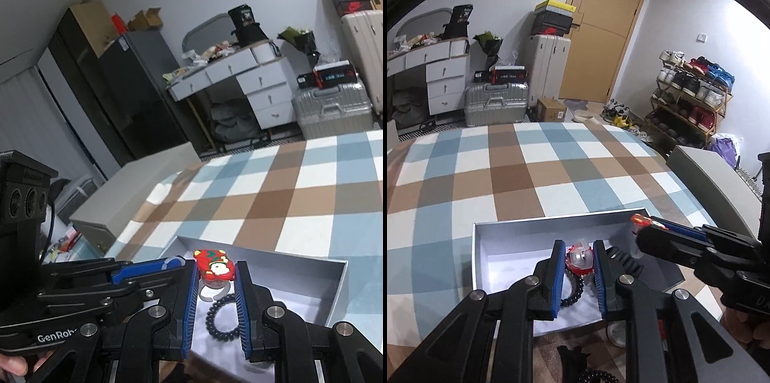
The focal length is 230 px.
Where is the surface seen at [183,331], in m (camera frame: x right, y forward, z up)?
(-0.004, 0.068, -0.048)

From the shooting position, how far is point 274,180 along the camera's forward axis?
0.363 m

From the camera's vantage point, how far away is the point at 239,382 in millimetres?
134

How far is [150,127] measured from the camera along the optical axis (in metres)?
2.210

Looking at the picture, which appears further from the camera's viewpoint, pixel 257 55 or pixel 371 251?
pixel 257 55

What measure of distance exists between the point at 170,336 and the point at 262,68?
163.7 cm

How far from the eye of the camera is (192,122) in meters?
2.092

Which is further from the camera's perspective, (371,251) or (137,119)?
(137,119)

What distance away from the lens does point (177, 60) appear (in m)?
2.063

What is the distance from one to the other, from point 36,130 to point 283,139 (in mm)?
3217

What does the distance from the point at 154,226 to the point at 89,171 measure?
318.6cm

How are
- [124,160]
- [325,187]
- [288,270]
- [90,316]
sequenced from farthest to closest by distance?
[124,160] > [325,187] > [288,270] > [90,316]

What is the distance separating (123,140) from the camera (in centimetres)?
263.2

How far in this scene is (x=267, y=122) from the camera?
160.3cm

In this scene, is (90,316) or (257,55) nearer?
(90,316)

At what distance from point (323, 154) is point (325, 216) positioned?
159mm

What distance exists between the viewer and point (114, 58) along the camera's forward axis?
182.3 centimetres

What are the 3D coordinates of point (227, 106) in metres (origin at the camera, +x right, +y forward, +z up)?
(0.305, 1.916, 0.759)

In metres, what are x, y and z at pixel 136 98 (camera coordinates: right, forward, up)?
(-0.548, 2.037, 0.903)

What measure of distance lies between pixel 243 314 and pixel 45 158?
3534mm

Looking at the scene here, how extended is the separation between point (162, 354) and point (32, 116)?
369.5 cm

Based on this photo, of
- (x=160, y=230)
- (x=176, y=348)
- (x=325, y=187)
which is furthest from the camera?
(x=160, y=230)

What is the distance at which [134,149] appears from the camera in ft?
8.570
